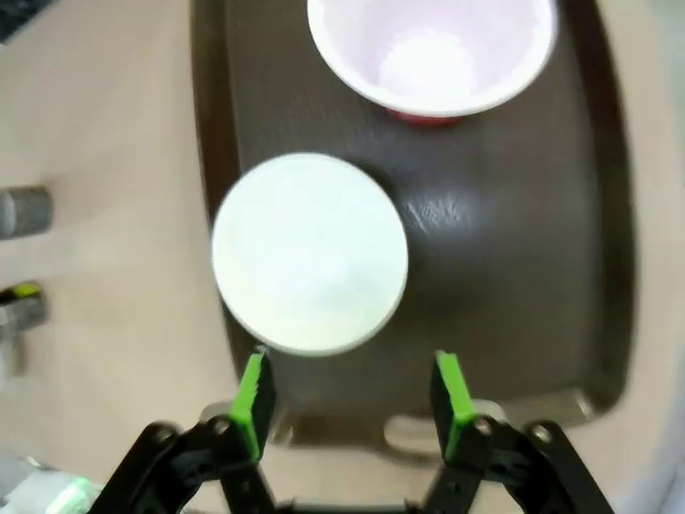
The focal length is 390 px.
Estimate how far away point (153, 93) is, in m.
0.27
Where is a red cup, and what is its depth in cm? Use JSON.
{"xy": [430, 48], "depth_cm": 22.5}
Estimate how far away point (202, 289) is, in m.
0.29
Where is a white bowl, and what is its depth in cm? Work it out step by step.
Location: (311, 254)
Edge pixels: (309, 153), (309, 356)
Size in the image = 356 - 153 = 203 px
Physical size ≈ 11.3 cm
Distance = focal length · physical size / size in the image = 390 · 11.3 / 203 = 21.7 cm
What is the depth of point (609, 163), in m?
0.21
